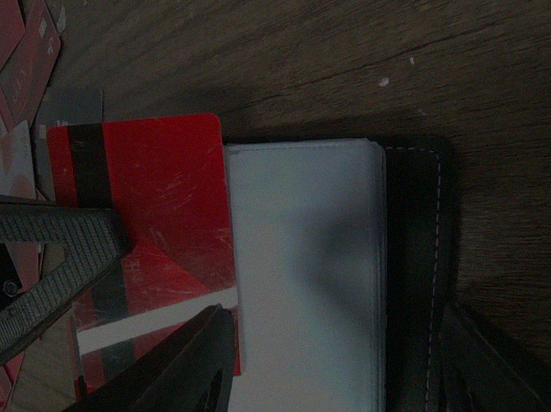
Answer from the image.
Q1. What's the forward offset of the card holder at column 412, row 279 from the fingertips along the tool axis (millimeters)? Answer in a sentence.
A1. Counting only the direction the gripper points, the card holder at column 412, row 279 is ahead of the jaw tips by 8 millimetres.

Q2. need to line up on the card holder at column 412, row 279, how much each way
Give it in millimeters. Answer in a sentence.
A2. For the TCP to aim directly at the card holder at column 412, row 279, the required in-plane correction is 18 millimetres to the right and 9 millimetres up.

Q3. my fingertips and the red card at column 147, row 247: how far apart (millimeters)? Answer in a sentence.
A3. The separation between the fingertips and the red card at column 147, row 247 measures 70 millimetres.

